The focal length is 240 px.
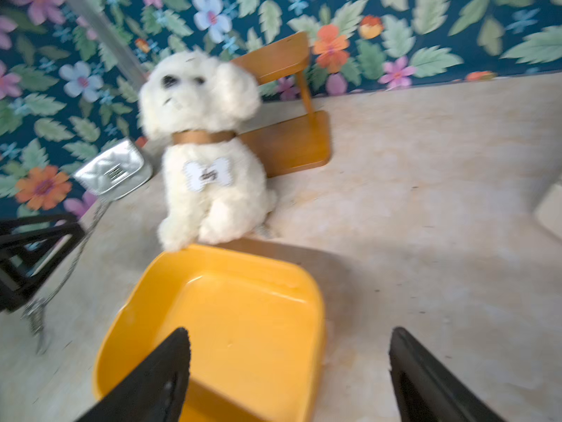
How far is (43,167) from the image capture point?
0.565 metres

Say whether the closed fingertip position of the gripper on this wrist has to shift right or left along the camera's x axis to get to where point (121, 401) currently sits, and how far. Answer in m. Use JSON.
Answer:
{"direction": "left", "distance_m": 0.040}

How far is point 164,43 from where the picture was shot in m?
0.607

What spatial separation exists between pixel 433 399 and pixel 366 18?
19.38 inches

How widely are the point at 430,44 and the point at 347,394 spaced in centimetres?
47.9

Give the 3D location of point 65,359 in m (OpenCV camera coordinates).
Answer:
(-0.329, 0.211, 0.355)

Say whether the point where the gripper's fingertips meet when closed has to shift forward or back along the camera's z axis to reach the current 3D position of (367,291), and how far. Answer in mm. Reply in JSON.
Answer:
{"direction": "forward", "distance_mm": 169}

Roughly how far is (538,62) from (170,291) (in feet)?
1.984

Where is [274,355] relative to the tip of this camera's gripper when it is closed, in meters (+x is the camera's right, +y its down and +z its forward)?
(-0.006, 0.095, 0.161)

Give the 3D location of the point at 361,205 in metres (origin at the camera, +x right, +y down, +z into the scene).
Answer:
(0.111, -0.007, 0.326)

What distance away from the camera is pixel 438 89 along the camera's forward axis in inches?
16.06

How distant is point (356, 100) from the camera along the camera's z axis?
1.527 feet

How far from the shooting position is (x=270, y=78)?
33.5cm

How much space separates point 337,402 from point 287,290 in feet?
0.356

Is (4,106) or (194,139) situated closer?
(194,139)

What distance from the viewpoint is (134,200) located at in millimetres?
542

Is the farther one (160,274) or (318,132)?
(318,132)

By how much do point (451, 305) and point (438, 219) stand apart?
0.092 metres

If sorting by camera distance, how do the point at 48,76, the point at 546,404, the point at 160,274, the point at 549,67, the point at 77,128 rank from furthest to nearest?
the point at 77,128 → the point at 48,76 → the point at 549,67 → the point at 160,274 → the point at 546,404

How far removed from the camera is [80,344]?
36.2cm

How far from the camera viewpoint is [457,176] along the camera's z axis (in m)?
0.304

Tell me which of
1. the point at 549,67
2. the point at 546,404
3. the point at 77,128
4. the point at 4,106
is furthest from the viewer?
the point at 77,128

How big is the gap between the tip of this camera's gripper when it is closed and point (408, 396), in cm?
4.8

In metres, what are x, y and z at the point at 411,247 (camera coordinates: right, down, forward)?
(0.150, 0.039, 0.276)

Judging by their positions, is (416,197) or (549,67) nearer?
(416,197)

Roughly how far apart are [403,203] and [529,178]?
133 millimetres

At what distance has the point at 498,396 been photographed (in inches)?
7.51
